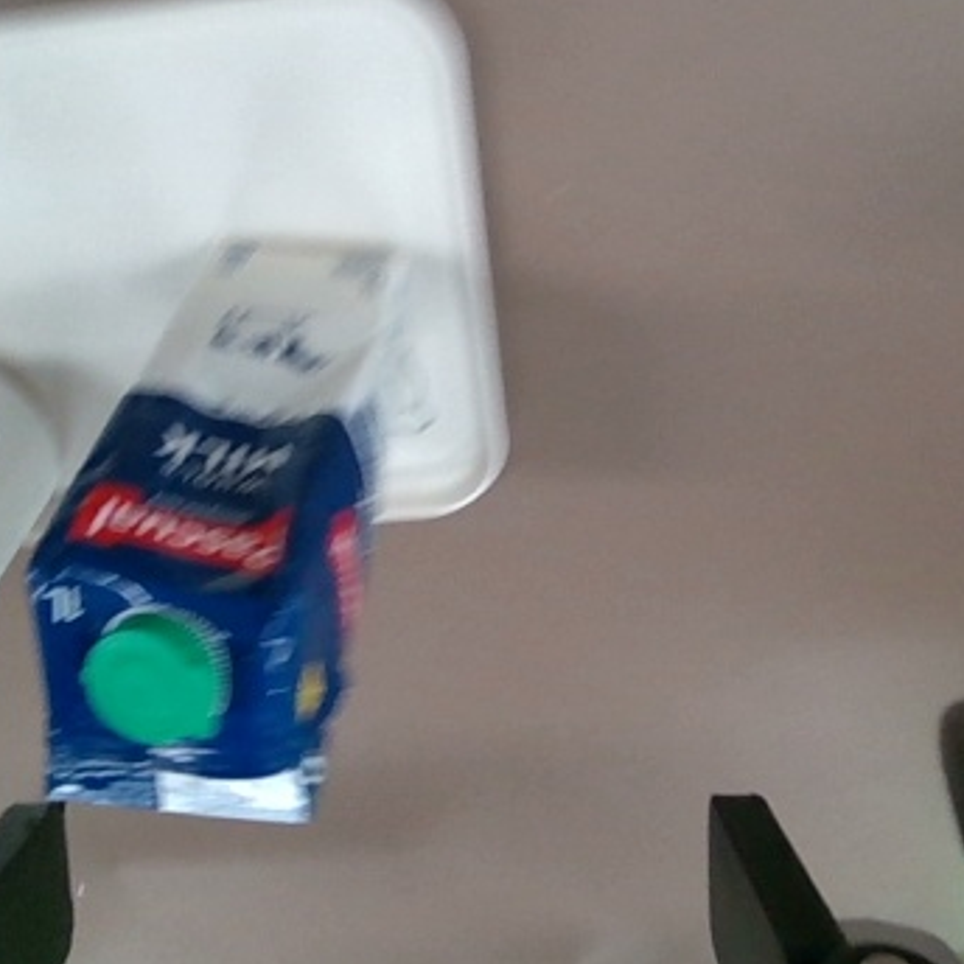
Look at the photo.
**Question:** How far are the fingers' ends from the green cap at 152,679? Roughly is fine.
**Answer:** 11 centimeters

